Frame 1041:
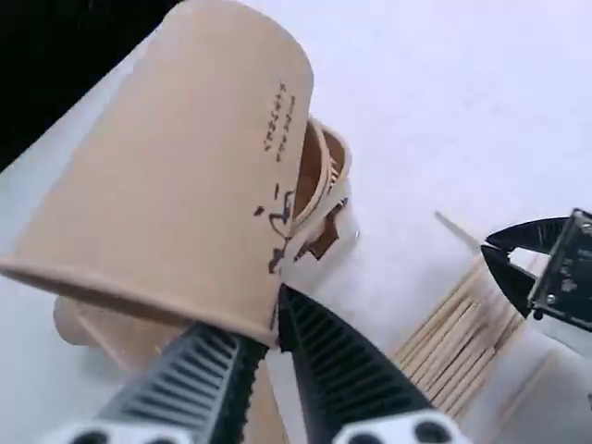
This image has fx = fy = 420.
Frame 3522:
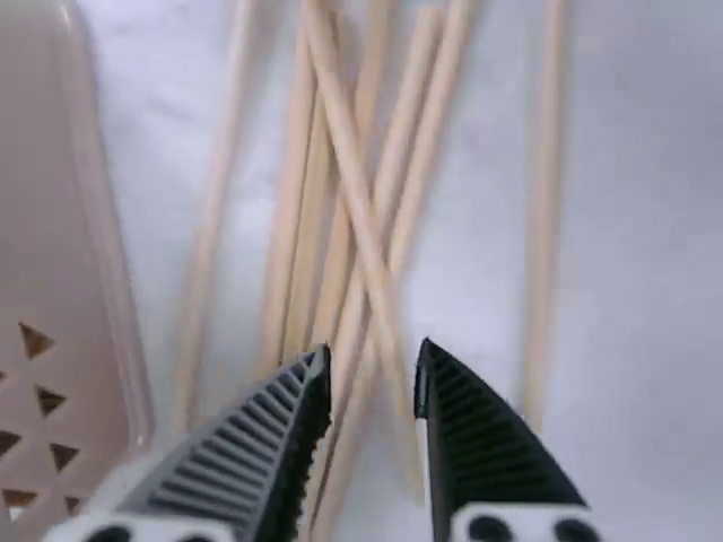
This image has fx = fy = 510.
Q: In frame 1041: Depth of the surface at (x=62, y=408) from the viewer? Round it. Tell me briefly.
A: 39 centimetres from the camera.
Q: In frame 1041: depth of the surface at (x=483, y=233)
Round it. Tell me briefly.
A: The depth is 29 centimetres.
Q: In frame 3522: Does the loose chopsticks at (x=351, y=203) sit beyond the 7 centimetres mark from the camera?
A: Yep
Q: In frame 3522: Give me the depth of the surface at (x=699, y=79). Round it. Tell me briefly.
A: That's 13 centimetres.
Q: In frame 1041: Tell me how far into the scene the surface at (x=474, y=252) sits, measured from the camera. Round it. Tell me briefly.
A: Looks like 30 centimetres.
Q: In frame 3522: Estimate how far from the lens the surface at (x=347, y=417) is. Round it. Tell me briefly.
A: 16 centimetres or so.
